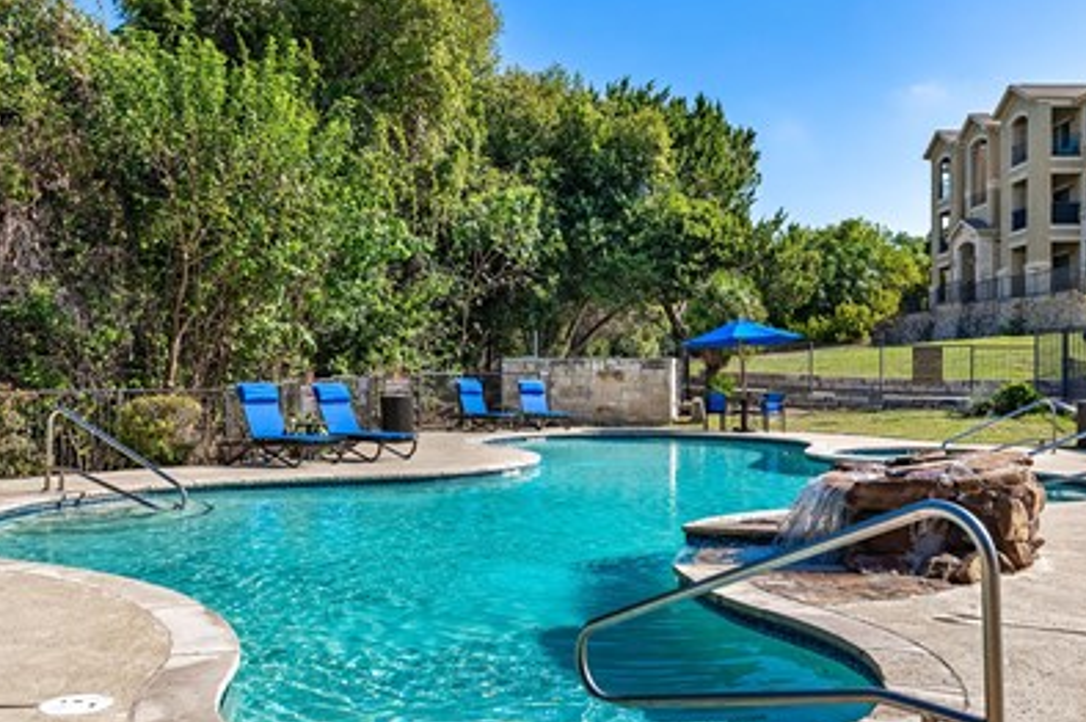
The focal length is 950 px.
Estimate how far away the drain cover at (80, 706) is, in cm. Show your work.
Edges: (37, 708), (114, 702)
Physical size ≈ 31.5 cm
Size in pixels = sqrt((114 - 37)^2 + (708 - 702)^2) = 77 px
Distance from the camera = focal length * physical size / size in pixels = 950 * 31.5 / 77 = 388.6 cm
